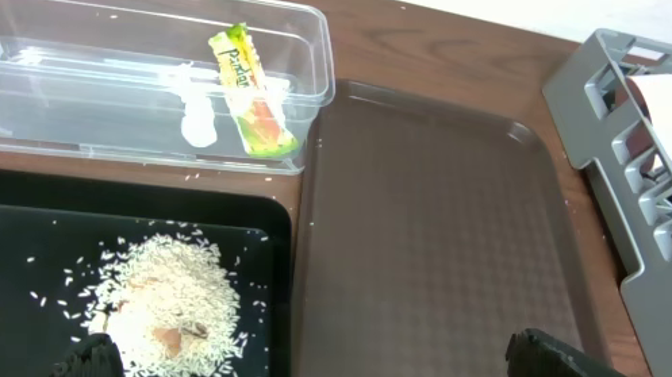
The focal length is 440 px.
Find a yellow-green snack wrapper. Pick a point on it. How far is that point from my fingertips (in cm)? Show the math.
Where the fingertips would meet: pixel (307, 354), depth ≈ 9.5 cm
Yellow-green snack wrapper: pixel (268, 138), depth ≈ 41.3 cm
Forward = object depth - fingertip depth = 41.3 - 9.5 = 31.8 cm
Right of the fingertips ≈ -3.9 cm
Down from the fingertips ≈ -9.1 cm
Total distance = √(forward² + right² + down²) = √(31.8² + (-3.9)² + (-9.1)²) = 33.3 cm
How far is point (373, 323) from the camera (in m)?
0.378
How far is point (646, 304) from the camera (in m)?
0.432
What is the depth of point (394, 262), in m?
0.416
